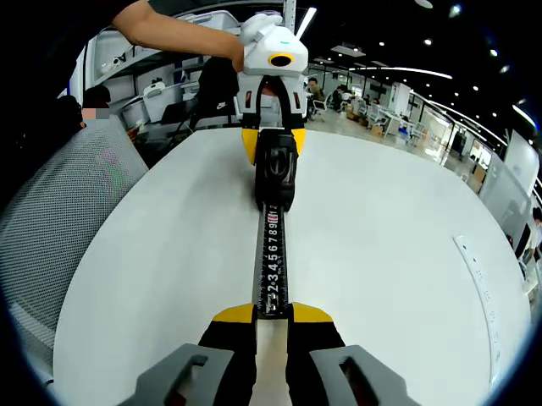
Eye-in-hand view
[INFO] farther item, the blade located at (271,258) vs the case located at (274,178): case
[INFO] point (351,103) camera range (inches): 166.3
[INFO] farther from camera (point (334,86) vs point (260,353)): point (334,86)
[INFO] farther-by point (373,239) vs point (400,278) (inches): 1.6
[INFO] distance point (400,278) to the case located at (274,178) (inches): 7.1
